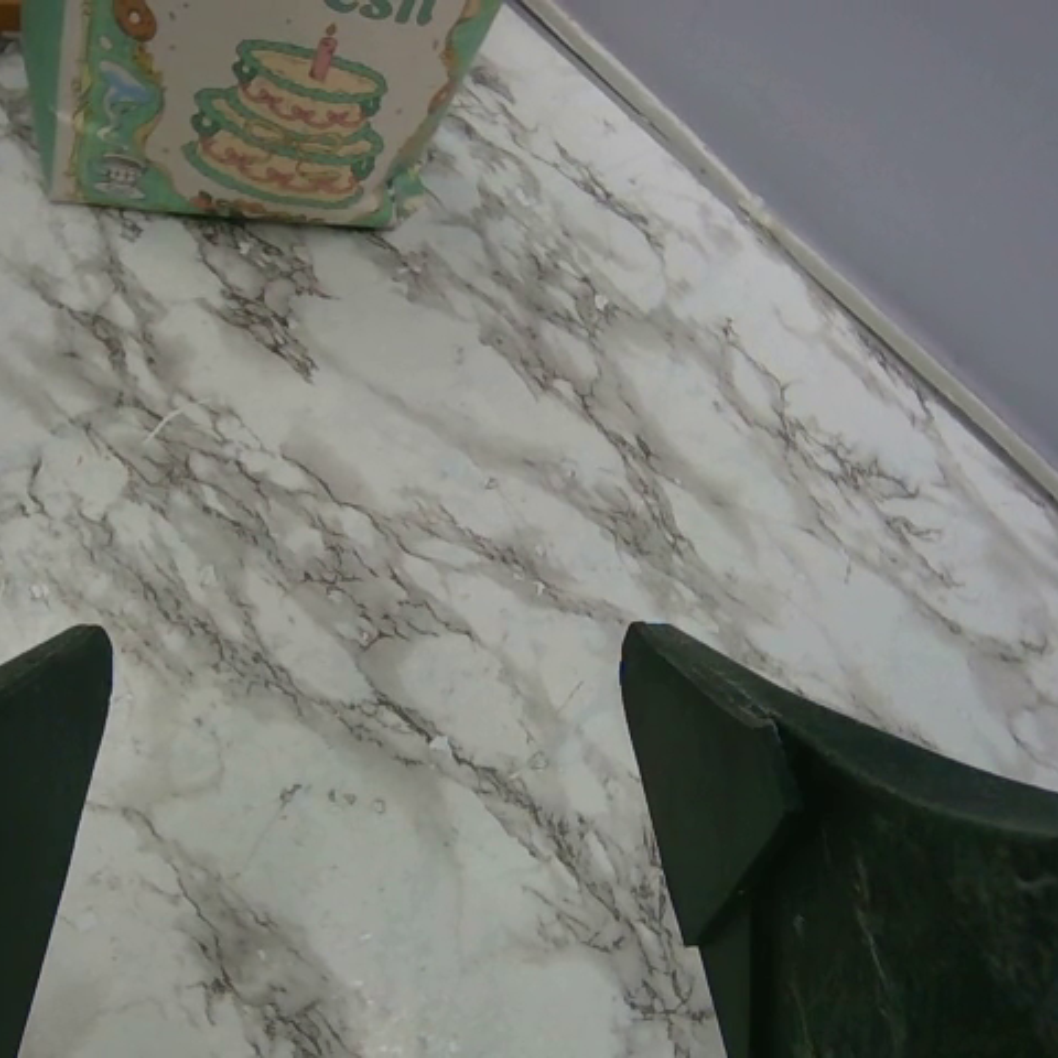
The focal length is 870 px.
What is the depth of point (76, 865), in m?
0.315
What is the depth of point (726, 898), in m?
0.103
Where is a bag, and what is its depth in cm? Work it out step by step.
Location: (232, 109)
Edges: (34, 113), (441, 113)
Size in the image = 441 - 34 = 407 px
Physical size ≈ 20.1 cm
Distance = focal length × physical size / size in the image = 870 × 20.1 / 407 = 43.0 cm
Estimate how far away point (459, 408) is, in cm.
44.8
